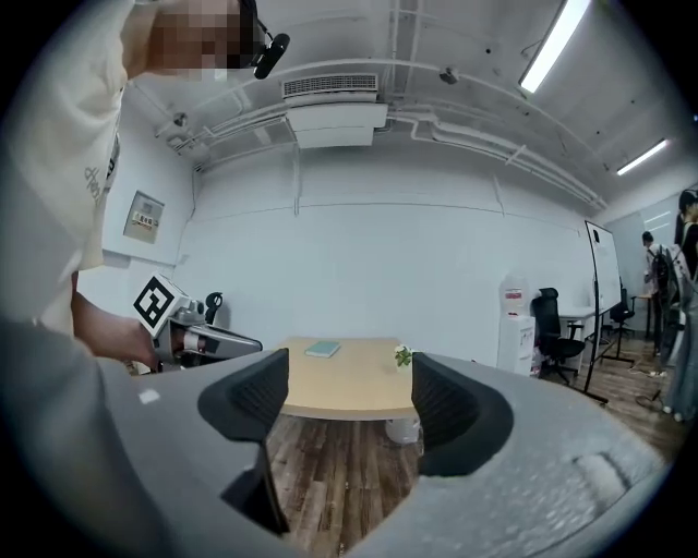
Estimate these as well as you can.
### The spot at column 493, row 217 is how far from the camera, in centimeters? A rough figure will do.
156 centimeters

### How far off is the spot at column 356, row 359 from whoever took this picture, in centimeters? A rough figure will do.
94 centimeters

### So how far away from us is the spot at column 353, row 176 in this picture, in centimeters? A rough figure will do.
170 centimeters

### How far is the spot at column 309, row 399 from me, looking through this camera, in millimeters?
510 millimeters

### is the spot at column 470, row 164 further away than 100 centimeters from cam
yep

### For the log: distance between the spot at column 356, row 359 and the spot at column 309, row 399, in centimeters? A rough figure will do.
47 centimeters

